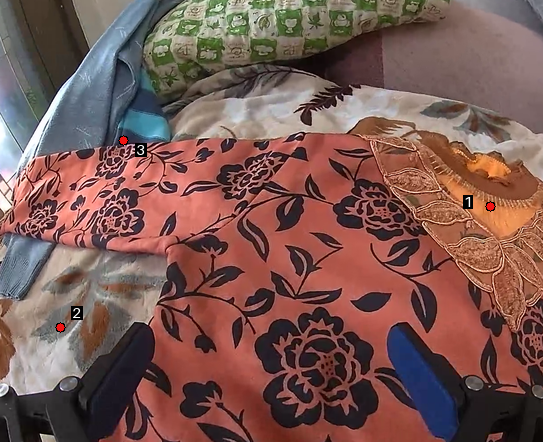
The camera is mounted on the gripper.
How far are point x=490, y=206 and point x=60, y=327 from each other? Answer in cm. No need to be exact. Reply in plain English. From point x=490, y=206 to point x=60, y=327 it is 41 cm.
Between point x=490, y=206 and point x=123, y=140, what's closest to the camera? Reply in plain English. Between point x=490, y=206 and point x=123, y=140, the one that comes first in depth is point x=490, y=206.
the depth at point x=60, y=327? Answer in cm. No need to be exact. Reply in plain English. From the lens, point x=60, y=327 is about 17 cm away.
